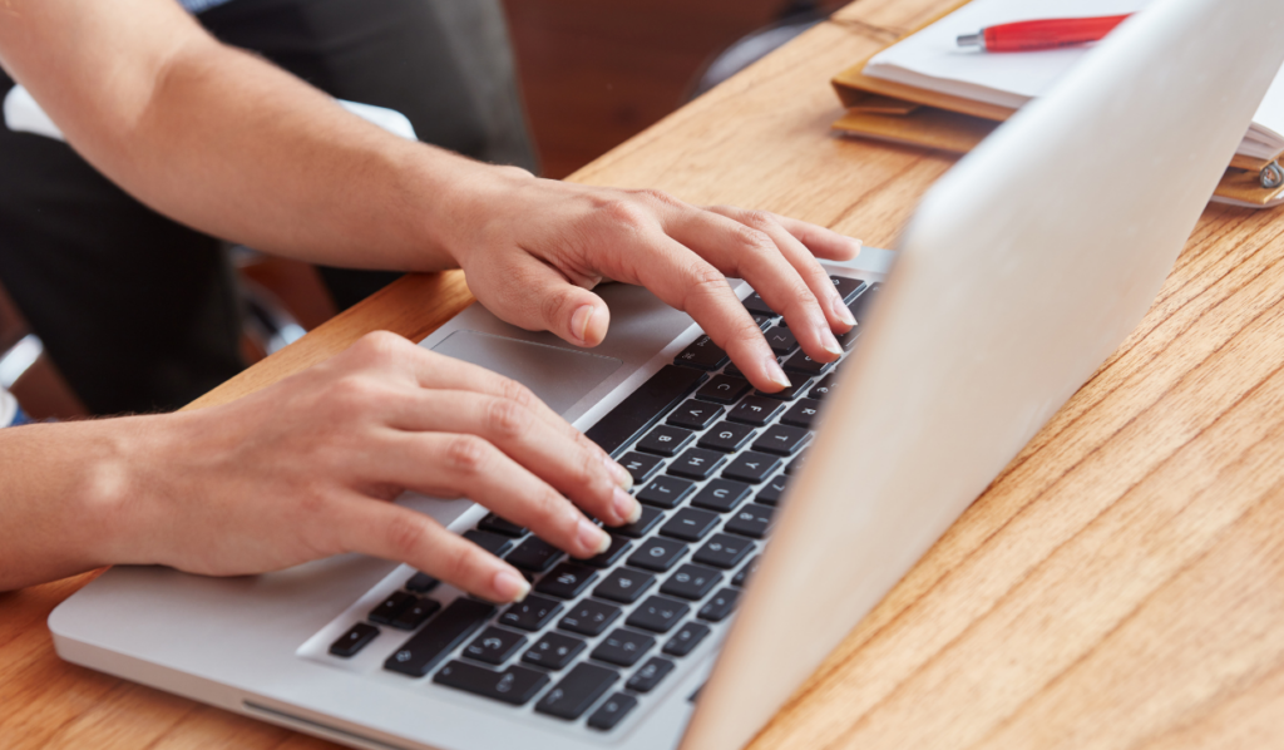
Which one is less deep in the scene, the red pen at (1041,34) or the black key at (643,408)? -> The black key is closer.
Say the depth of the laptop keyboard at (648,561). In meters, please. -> 0.636 m, roughly.
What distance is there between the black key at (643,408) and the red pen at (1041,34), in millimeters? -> ~341 mm
